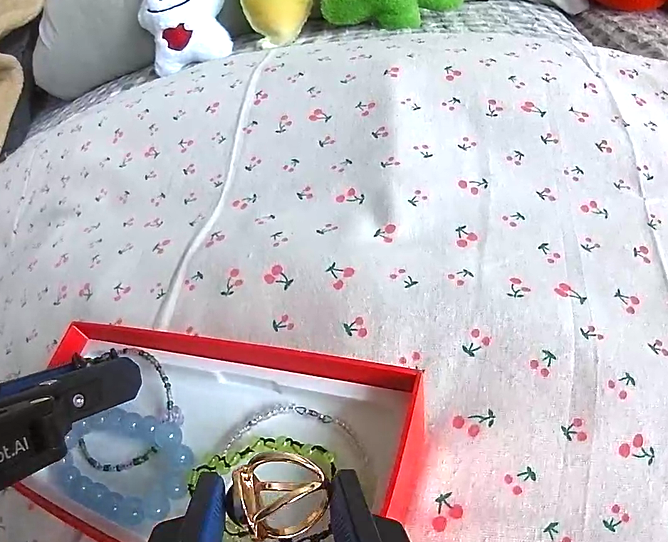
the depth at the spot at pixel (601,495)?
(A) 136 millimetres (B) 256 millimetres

(A)

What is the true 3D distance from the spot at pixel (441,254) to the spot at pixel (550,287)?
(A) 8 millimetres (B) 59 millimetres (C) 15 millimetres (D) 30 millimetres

(B)

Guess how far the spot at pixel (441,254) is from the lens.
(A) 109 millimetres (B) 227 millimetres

(B)

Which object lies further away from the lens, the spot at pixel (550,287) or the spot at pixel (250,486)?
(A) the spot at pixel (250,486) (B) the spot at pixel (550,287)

(B)

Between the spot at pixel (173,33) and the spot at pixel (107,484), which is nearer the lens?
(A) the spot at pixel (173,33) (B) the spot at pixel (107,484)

(B)

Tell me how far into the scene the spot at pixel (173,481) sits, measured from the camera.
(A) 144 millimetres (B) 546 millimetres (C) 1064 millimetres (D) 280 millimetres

(A)

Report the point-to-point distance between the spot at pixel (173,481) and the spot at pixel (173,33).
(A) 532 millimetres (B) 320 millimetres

(A)

